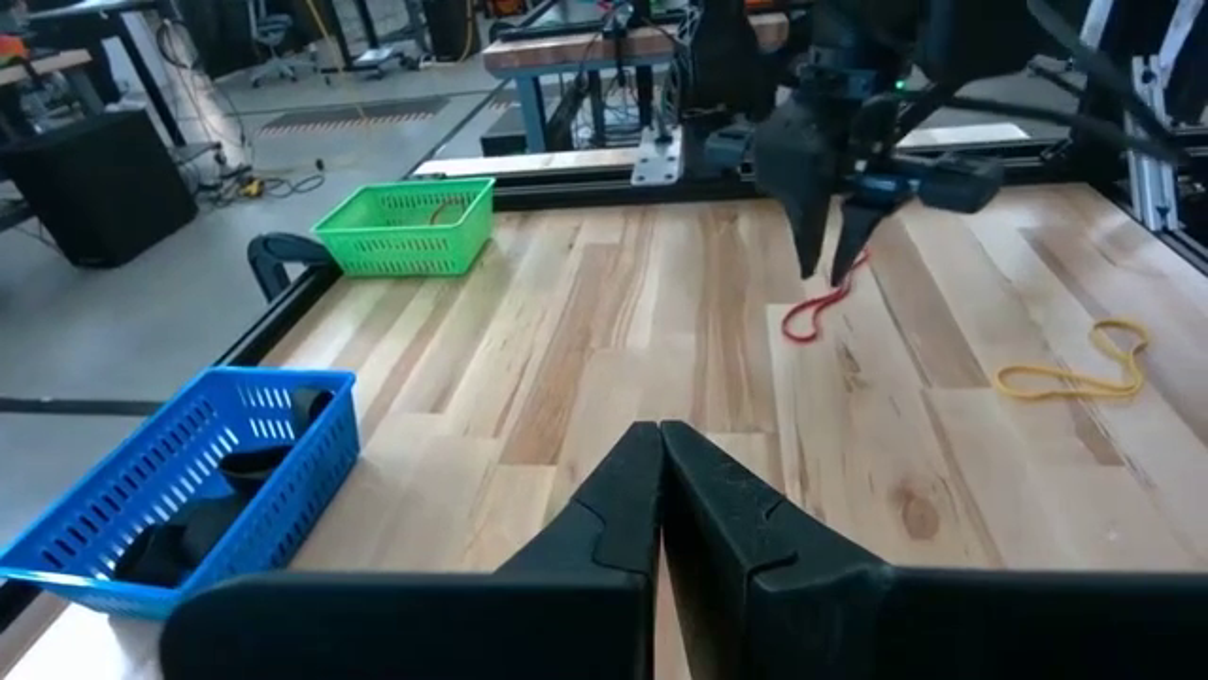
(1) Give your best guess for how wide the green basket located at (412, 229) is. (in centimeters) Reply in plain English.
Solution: From the image, the width of the green basket located at (412, 229) is estimated at 16.3 centimeters.
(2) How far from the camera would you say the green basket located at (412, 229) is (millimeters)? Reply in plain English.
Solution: The distance between the lens and the green basket located at (412, 229) is 550 millimeters.
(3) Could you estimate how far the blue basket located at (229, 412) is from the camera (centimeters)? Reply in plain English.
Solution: The blue basket located at (229, 412) sits 39.7 centimeters from the camera.
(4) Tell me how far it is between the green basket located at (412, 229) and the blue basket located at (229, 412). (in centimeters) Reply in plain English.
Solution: The distance from the green basket located at (412, 229) to the blue basket located at (229, 412) is 22.5 centimeters.
